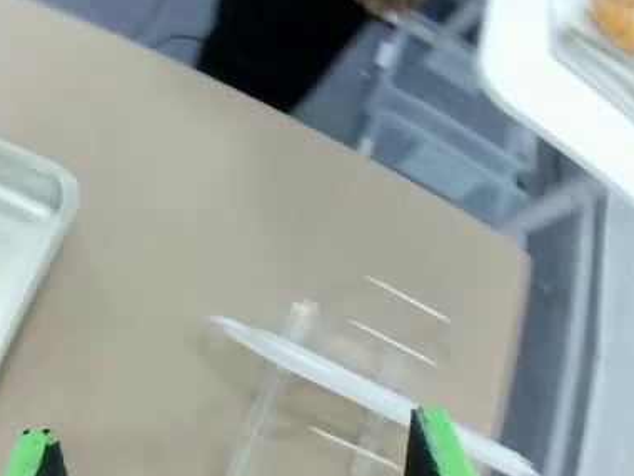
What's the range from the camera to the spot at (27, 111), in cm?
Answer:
The distance between the lens and the spot at (27, 111) is 44.9 centimetres.
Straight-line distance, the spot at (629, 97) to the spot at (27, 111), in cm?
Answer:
The estimated distance from the spot at (27, 111) to the spot at (629, 97) is 86.1 centimetres.
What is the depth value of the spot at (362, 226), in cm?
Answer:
Looking through the camera, the spot at (362, 226) is about 55.0 centimetres away.
